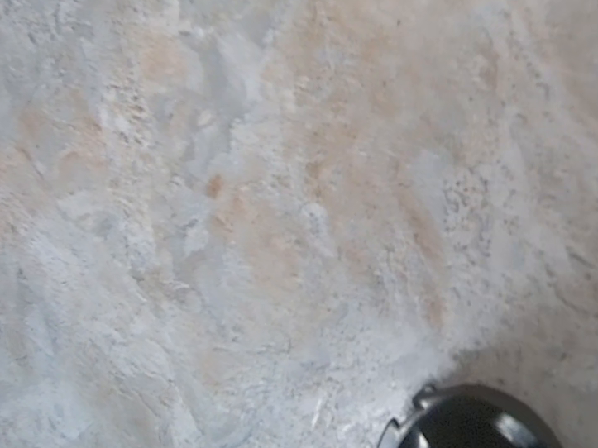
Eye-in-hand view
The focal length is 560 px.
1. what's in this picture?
a mottled grey and tan stone-look surface, with part of a shiny black round object poking in at the bottom right.
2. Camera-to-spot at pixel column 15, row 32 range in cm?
Approximately 16.4cm
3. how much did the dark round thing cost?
i can't tell its price from a photo.
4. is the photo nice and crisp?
no, it's rather soft and a bit blurry.
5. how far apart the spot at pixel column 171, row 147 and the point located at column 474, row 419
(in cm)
Approximately 8.6cm
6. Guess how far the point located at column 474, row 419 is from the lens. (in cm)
Approximately 9.3cm
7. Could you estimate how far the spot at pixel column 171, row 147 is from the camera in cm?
Approximately 13.7cm
